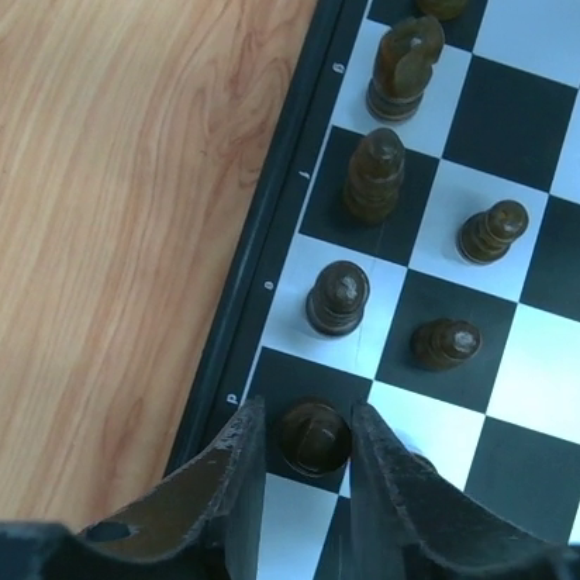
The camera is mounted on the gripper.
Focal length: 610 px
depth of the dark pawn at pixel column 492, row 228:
0.163 metres.
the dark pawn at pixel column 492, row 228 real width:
0.014 metres.
